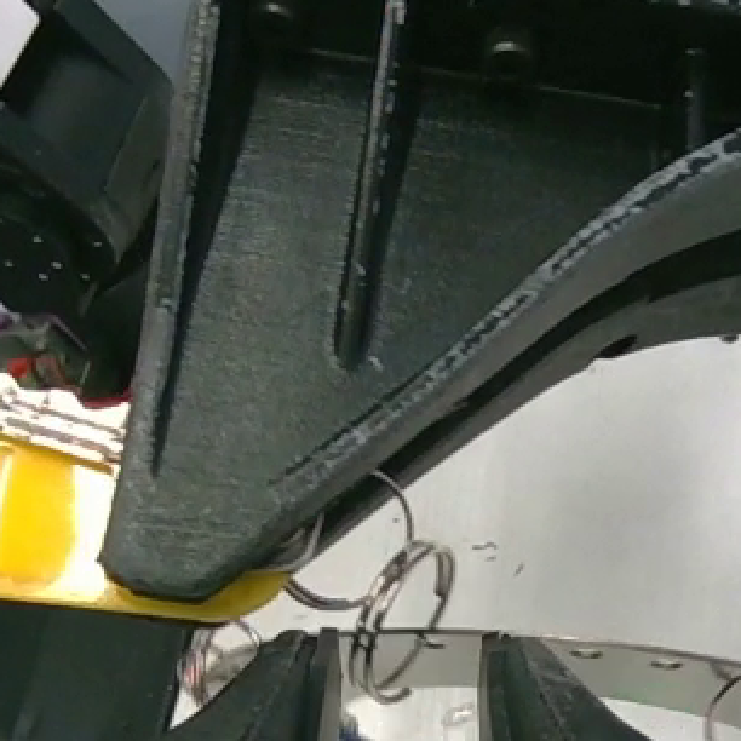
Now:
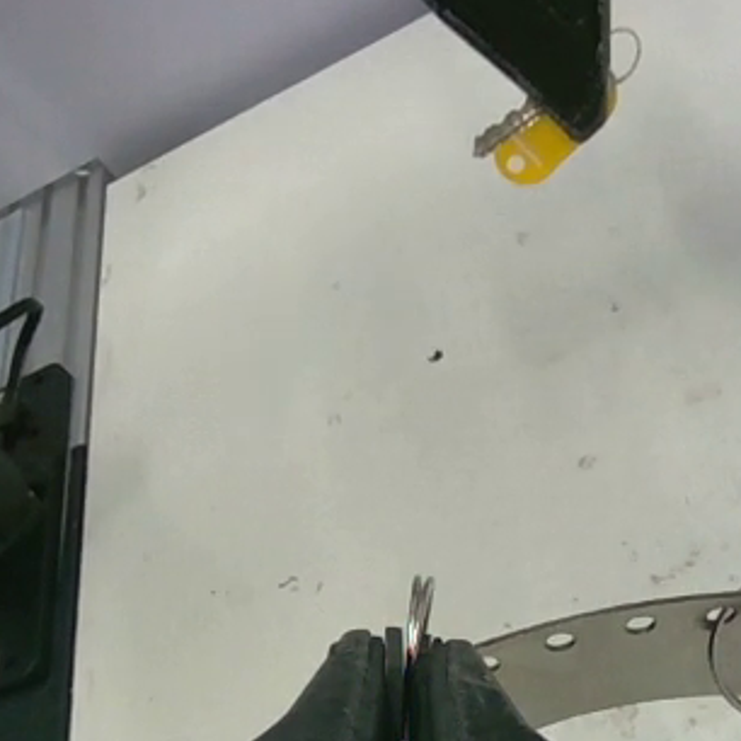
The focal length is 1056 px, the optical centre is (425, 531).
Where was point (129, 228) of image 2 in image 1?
hidden
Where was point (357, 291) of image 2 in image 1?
hidden
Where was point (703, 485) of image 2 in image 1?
out of view
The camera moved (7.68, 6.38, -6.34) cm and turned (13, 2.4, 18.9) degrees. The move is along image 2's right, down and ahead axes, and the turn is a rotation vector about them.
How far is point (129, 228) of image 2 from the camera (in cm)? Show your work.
In image 1: hidden, so can't triangulate
Depth ≈ 63.7 cm
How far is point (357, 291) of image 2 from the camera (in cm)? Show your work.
In image 1: hidden, so can't triangulate
Depth ≈ 51.1 cm
